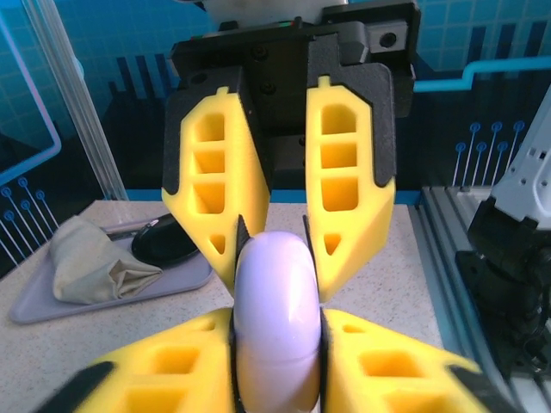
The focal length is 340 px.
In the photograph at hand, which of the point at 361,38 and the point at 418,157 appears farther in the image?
the point at 418,157

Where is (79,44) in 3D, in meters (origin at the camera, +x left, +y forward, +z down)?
(0.397, 0.672, -0.328)

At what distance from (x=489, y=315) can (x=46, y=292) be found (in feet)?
2.120

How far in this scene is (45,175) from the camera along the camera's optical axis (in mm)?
667

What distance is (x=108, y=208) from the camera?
0.757 m

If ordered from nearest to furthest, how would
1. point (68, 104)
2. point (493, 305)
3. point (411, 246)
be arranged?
1. point (493, 305)
2. point (411, 246)
3. point (68, 104)

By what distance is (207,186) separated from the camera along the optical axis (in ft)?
0.340

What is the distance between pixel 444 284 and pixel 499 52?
397 millimetres

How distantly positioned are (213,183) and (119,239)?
61.4 centimetres

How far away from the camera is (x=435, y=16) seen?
1.774 ft

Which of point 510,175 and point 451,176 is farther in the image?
point 451,176

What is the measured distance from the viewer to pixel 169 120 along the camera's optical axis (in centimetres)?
11.1

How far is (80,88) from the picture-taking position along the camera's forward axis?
0.705 meters

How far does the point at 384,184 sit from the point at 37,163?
75.1 cm

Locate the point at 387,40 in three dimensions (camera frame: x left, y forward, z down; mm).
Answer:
(-42, 124, -62)

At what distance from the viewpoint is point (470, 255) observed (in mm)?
503

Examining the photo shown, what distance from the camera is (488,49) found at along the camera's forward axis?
0.551 meters

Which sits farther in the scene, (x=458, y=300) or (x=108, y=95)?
(x=108, y=95)

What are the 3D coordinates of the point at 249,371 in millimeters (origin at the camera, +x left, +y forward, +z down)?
(5, 69, 34)

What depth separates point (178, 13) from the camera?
609 millimetres

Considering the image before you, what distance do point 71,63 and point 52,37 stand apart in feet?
0.169

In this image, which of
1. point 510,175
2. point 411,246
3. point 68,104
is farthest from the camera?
point 68,104

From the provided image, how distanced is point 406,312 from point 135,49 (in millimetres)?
674
